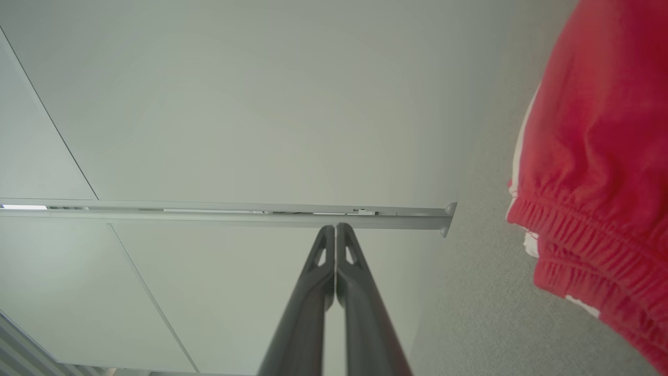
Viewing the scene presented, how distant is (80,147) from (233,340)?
0.953 metres

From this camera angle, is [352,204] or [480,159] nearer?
[480,159]

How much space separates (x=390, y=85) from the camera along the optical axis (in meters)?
0.581

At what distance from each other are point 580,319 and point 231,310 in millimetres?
1139

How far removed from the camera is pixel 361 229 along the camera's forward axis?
0.793 m

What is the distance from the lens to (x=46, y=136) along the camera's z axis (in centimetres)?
71.3

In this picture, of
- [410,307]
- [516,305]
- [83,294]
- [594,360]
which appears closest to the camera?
[594,360]

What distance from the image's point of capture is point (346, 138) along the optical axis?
0.653 metres

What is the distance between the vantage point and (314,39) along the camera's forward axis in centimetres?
54.9

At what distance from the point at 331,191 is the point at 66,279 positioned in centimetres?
128.5

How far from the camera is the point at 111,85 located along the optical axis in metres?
0.634

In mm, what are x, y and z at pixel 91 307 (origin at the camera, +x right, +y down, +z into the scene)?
(-1131, 470, 1158)

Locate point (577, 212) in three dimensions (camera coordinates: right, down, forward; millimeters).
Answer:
(94, 2, 96)

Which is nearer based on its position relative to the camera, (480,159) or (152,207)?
(480,159)

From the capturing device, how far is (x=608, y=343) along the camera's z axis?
14.6 centimetres

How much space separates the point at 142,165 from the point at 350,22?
69.0 cm

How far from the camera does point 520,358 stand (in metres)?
0.222

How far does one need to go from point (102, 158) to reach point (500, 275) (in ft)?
3.328

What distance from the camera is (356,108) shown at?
0.615m

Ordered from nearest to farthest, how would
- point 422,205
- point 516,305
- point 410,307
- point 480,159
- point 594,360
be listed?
point 594,360
point 516,305
point 480,159
point 422,205
point 410,307

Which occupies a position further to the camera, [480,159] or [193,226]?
[193,226]

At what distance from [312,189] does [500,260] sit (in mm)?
544

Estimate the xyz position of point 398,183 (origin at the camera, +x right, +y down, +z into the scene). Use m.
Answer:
(0.177, -0.065, 0.703)
